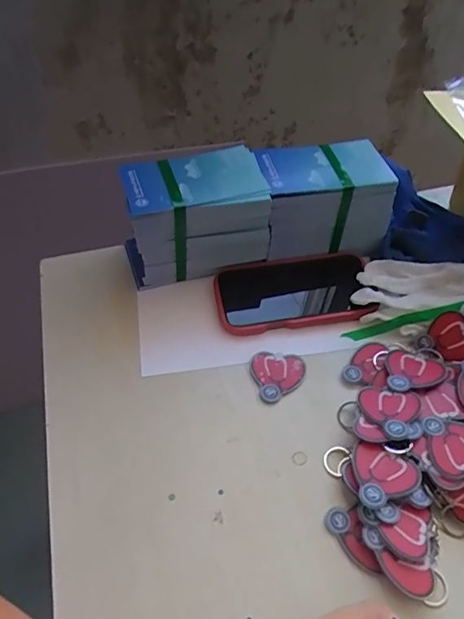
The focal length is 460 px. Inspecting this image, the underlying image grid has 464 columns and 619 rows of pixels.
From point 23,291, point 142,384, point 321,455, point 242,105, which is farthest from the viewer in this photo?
point 23,291

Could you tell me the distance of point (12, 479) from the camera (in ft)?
3.38

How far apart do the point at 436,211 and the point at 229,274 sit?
0.860 ft

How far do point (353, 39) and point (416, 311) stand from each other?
2.487 feet

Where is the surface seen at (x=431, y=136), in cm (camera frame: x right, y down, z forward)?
(50.5, -43.7, 116.5)

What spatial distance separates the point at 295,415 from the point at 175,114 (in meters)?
0.74

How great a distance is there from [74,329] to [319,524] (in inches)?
11.58

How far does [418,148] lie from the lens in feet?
3.89

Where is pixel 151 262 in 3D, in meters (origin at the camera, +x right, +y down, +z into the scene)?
(-0.085, -0.049, 0.481)

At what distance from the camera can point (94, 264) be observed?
0.52 meters

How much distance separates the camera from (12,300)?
1.13 m

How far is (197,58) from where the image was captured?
906 mm

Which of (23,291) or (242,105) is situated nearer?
(242,105)

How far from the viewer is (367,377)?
1.427ft

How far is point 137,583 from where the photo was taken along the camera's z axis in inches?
13.04

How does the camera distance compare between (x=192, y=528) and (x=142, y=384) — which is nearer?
(x=192, y=528)

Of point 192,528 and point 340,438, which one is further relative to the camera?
point 340,438

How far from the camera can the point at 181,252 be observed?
484 millimetres

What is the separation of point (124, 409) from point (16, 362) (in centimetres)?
99.3

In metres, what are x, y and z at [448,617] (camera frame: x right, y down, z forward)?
(0.149, 0.212, 0.317)

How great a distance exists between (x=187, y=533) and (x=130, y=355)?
176mm

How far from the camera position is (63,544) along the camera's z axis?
0.34 m

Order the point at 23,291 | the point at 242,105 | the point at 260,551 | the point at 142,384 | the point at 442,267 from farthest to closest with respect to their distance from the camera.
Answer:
the point at 23,291
the point at 242,105
the point at 442,267
the point at 142,384
the point at 260,551
